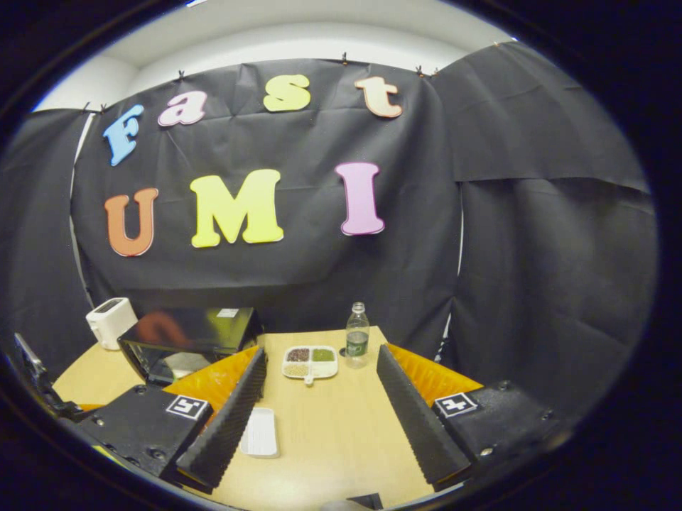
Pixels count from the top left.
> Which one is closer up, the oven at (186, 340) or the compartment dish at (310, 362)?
The oven.
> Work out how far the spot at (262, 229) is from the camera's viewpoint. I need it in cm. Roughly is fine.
78 centimeters.
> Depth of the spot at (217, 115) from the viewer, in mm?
649 millimeters.
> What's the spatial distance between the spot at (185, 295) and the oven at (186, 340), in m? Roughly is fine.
0.42 meters.
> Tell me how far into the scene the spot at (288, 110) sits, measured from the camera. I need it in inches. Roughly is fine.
28 inches.
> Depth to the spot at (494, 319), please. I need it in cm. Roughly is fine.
65 centimeters.
